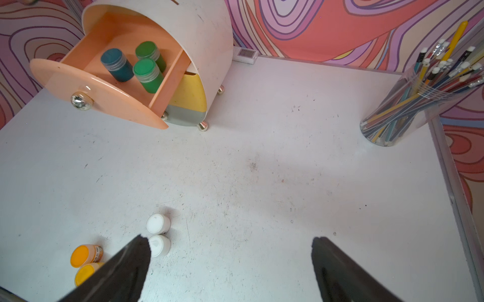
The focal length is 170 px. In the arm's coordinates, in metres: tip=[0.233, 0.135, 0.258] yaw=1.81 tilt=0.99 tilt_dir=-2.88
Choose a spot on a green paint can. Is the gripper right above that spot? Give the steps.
Green paint can: pixel (147, 71)
Going straight down, the gripper lands at: (240, 253)
Offset right in the image ≈ -0.128 m
Offset up in the image ≈ 0.208 m
Image right, in the arm's axes = (cos(yaw), sin(yaw)) = (cos(1.81), sin(1.81)) = (-0.237, 0.972)
Image up, in the arm's axes = (-sin(yaw), cos(yaw)) = (-0.972, -0.237)
Move = offset right * image right + offset up * image up = -0.128 * (-0.237, 0.972) + 0.208 * (-0.972, -0.237) = (-0.172, -0.174) m
Target = tip + move = (0.233, 0.135) + (-0.172, -0.174) = (0.061, -0.039) m
Length of the move = sqrt((-0.172)^2 + (-0.174)^2) = 0.245 m
Lined up (within 0.02 m)? 0.245 >= 0.02, so no
